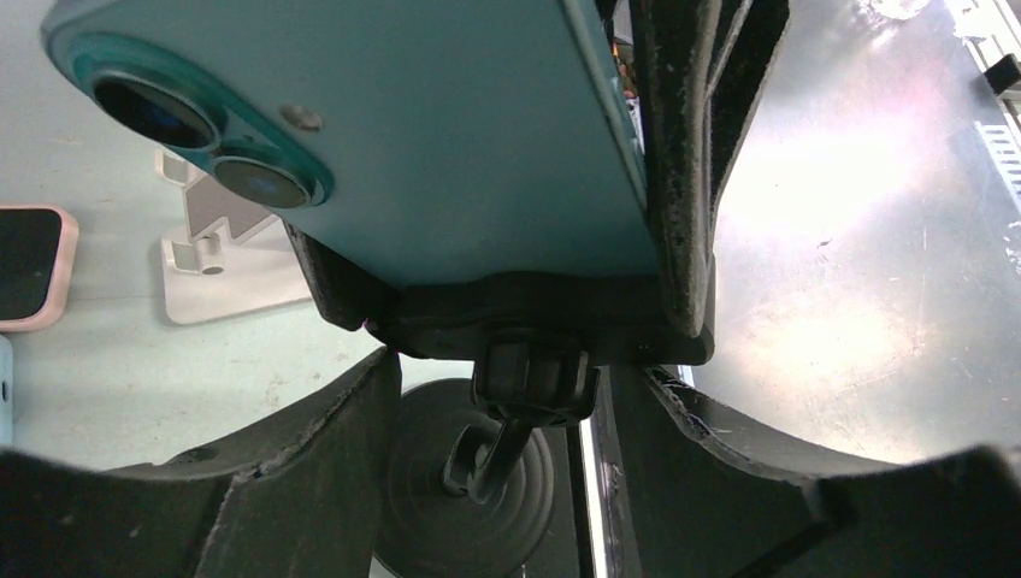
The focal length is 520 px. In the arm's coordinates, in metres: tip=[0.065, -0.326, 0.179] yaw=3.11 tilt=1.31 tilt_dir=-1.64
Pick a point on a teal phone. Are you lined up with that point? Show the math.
Teal phone: pixel (415, 123)
Where the gripper would land if it went straight down: (505, 351)
Offset right in the picture ~ -0.024 m
Offset up in the picture ~ 0.008 m
Picture right, in the arm's axes = (cos(yaw), sin(yaw)) = (cos(3.11), sin(3.11)) = (-1.000, 0.032)
Picture up, in the arm's axes = (-sin(yaw), cos(yaw)) = (-0.032, -1.000)
Move = offset right * picture right + offset up * picture up = -0.024 * (-1.000, 0.032) + 0.008 * (-0.032, -1.000) = (0.024, -0.009) m
Target = tip + move = (0.065, -0.326) + (0.024, -0.009) = (0.089, -0.335) m
Length of the move = sqrt(0.024**2 + (-0.009)**2) = 0.026 m
Lined up (within 0.02 m)? 0.026 >= 0.02, so no
